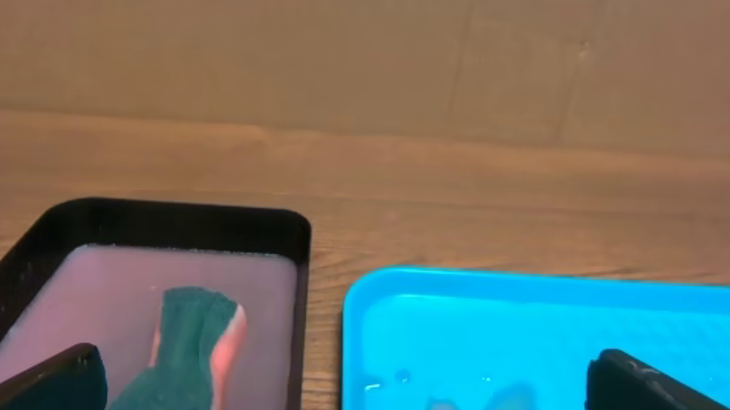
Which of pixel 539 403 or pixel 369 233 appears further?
pixel 369 233

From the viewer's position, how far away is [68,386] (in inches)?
3.24

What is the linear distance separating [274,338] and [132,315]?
0.093m

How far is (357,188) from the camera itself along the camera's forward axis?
0.496m

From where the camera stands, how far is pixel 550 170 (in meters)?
0.580

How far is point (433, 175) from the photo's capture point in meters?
0.537

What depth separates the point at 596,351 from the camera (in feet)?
1.108

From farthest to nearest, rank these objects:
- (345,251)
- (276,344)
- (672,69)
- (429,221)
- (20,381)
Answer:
1. (672,69)
2. (429,221)
3. (345,251)
4. (276,344)
5. (20,381)

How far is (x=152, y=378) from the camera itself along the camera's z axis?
244 millimetres

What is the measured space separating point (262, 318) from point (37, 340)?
0.435 ft

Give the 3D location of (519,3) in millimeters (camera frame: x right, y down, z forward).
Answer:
(173, -226, 558)

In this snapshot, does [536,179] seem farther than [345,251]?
Yes

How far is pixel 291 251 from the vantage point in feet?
1.222

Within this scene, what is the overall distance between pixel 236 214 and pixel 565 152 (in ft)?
1.455

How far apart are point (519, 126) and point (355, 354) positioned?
42.9 centimetres

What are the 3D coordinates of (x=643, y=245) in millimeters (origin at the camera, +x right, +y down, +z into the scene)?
(254, 37, 461)

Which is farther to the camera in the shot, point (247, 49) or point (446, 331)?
point (247, 49)

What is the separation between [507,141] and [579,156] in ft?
0.290

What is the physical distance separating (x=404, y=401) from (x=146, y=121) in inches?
18.17

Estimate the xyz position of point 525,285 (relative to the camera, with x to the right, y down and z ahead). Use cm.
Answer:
(11.8, 5.9, 37.1)

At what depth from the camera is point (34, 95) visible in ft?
1.876

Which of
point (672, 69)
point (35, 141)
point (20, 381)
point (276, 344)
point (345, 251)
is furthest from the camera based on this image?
point (672, 69)

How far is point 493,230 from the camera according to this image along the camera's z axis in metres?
0.456
